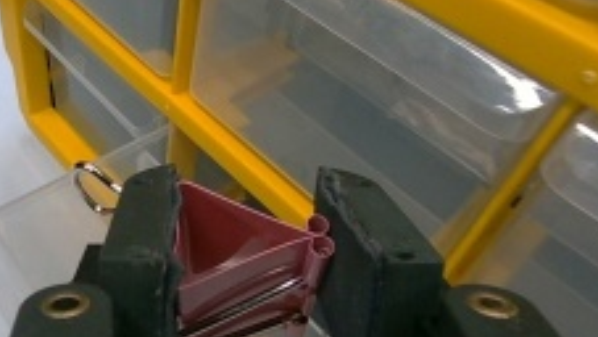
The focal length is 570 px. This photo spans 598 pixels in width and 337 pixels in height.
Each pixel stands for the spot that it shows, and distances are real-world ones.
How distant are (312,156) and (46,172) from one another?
0.212m

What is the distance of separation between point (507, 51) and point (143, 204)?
0.088m

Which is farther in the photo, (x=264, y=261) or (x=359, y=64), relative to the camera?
(x=359, y=64)

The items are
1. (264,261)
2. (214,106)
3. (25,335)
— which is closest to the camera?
(25,335)

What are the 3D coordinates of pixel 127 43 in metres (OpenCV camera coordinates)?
(-0.074, -0.054, 0.240)

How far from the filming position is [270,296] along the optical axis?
9.5 cm

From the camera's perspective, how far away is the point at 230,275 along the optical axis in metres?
0.090

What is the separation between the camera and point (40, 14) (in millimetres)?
280

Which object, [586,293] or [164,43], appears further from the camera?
[164,43]

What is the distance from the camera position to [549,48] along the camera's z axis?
12.8 cm

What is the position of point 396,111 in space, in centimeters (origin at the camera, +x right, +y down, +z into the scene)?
(2.6, -1.6, 16.6)

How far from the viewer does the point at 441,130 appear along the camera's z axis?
159 mm

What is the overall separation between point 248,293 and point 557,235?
88 millimetres

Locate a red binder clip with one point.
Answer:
[238, 261]

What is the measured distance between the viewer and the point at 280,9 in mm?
179

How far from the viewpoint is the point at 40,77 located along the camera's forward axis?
0.323 meters

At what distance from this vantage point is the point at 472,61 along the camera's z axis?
140 mm
